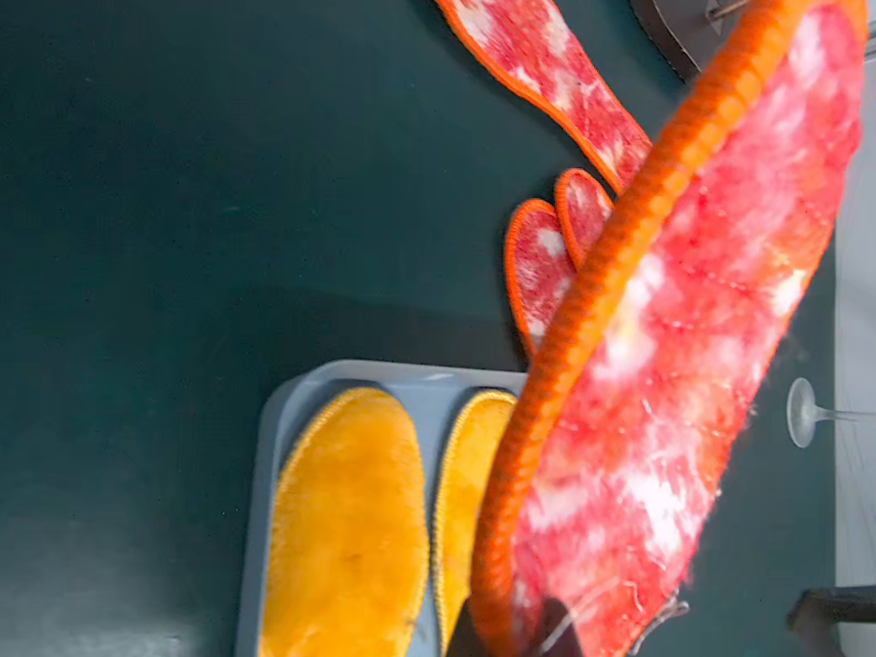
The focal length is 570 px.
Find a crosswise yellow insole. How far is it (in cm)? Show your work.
Position in the image: (349, 544)
Edges: (264, 605), (415, 620)
Size in the image = √((415 − 264)² + (620 − 605)²) = 152 px
Real size ≈ 6.7 cm
Distance = focal length × real size ÷ size in the image = 570 × 6.7 ÷ 152 = 25.1 cm
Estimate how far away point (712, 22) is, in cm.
47.2
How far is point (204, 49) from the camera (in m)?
0.228
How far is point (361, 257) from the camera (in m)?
0.270
